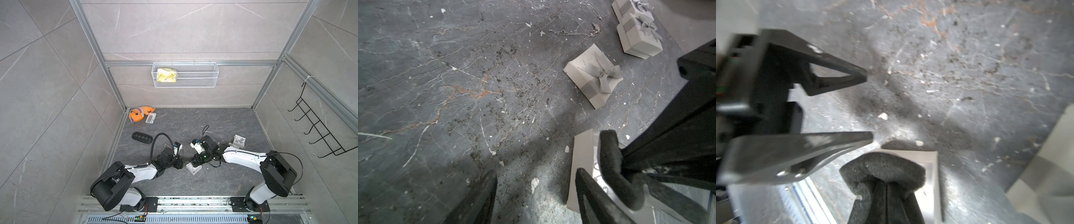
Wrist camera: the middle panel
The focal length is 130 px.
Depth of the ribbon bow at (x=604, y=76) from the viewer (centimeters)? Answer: approximately 17.4 cm
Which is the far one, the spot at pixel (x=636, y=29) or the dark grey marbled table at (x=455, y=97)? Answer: the spot at pixel (x=636, y=29)
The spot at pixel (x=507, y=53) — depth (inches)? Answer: approximately 6.5 in
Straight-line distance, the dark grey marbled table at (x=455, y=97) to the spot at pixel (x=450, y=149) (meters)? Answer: approximately 0.047 m
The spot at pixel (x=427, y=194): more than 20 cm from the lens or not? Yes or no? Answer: no
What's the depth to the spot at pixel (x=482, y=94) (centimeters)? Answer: approximately 13.7 cm
